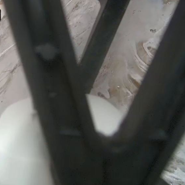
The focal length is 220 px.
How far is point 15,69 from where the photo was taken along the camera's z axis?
46.6 centimetres

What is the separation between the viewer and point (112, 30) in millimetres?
107

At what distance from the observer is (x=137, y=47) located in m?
0.34

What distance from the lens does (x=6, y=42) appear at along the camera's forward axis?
0.55 metres

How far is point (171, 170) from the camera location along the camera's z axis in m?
0.26

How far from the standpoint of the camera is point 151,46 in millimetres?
335

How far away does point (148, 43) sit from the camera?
340 millimetres

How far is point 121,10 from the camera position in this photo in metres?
0.10
